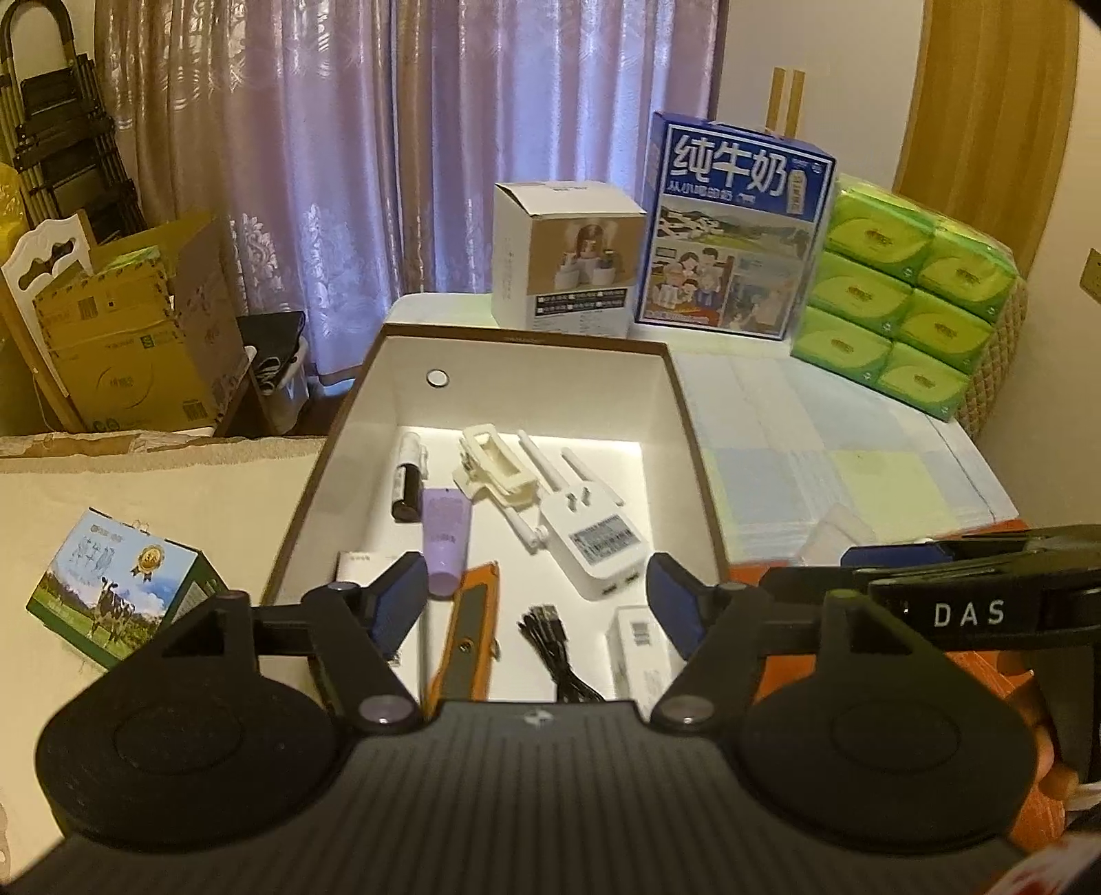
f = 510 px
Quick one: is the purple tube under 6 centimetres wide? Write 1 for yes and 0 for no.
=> 1
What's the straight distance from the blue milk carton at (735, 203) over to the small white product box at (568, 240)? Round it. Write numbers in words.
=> twenty-four centimetres
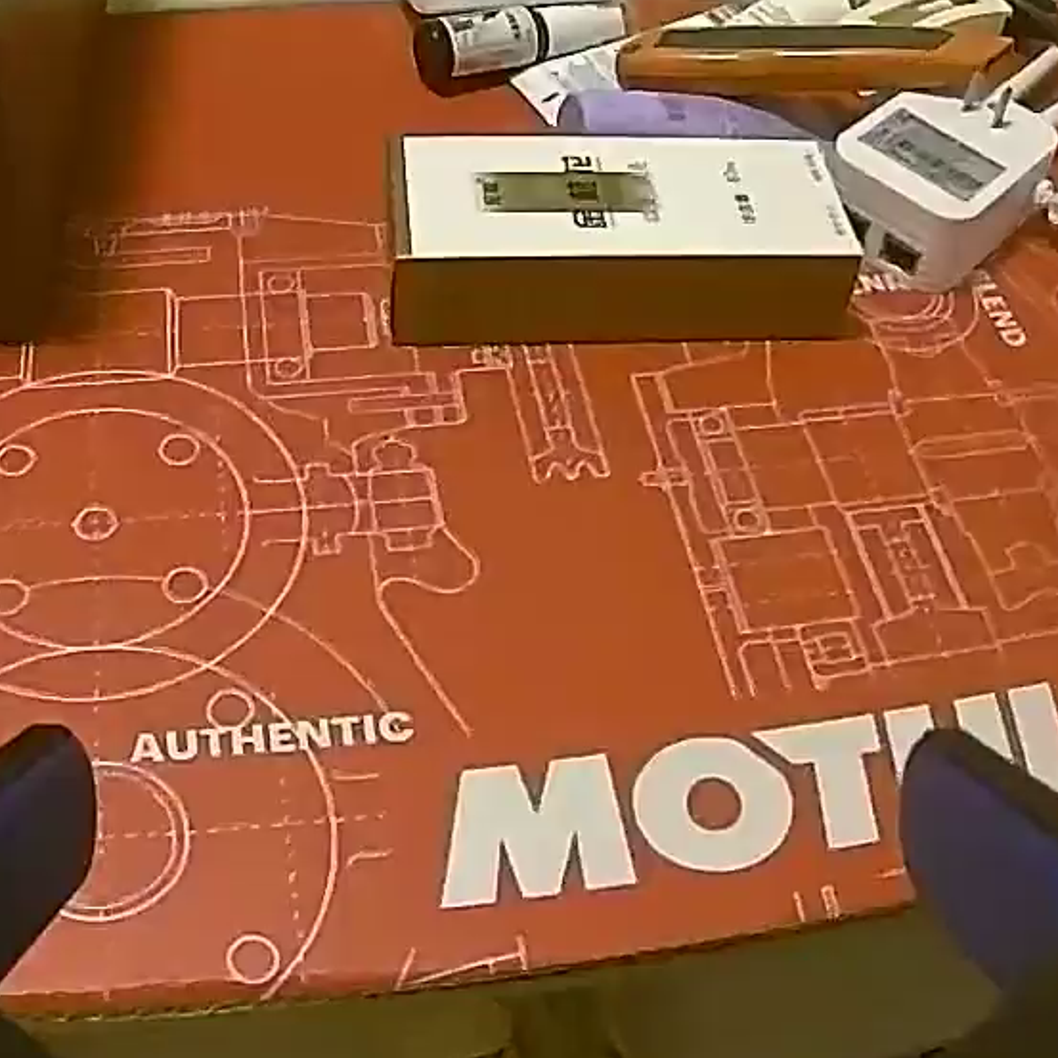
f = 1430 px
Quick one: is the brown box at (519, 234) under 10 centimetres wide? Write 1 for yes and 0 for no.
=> 1
